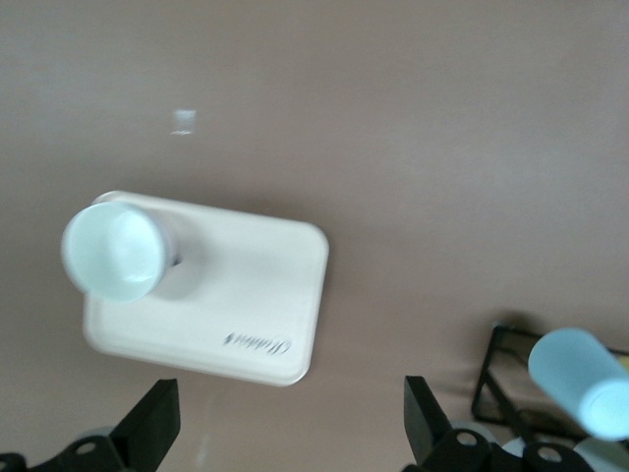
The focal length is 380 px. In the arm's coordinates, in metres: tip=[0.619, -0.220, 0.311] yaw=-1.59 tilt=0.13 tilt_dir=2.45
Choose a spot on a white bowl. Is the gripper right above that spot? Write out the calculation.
White bowl: at (113, 251)
Going straight down, the gripper lands at: (330, 240)
Gap right in the image ≈ -0.276 m
Gap up in the image ≈ -0.007 m
Image right, in the arm's axes = (cos(yaw), sin(yaw)) = (cos(-1.59), sin(-1.59)) = (-0.019, -1.000)
Image up, in the arm's axes = (-sin(yaw), cos(yaw)) = (1.000, -0.019)
Move = gap right × image right + gap up × image up = -0.276 × (-0.019, -1.000) + (-0.007) × (1.000, -0.019) = (-0.002, 0.276) m
Target = tip + move = (0.619, -0.220) + (-0.002, 0.276) = (0.617, 0.056) m
Length of the move = √((-0.002)² + 0.276²) = 0.276 m
Lined up (within 0.02 m)? 0.276 ≥ 0.02, so no
